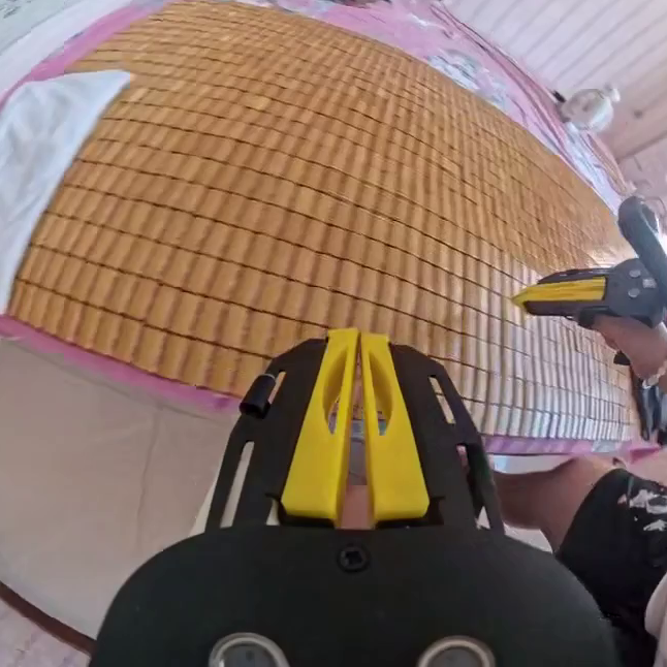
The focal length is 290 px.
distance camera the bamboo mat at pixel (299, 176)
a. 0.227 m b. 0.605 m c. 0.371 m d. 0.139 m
c.

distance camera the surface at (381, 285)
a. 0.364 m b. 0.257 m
a.

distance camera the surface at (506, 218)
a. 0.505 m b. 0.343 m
a.

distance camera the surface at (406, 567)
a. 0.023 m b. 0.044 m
b.

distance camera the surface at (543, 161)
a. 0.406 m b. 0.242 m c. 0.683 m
c.

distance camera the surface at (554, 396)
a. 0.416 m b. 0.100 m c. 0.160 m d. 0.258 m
a.

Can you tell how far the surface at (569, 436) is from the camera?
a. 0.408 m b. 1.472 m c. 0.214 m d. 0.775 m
a.

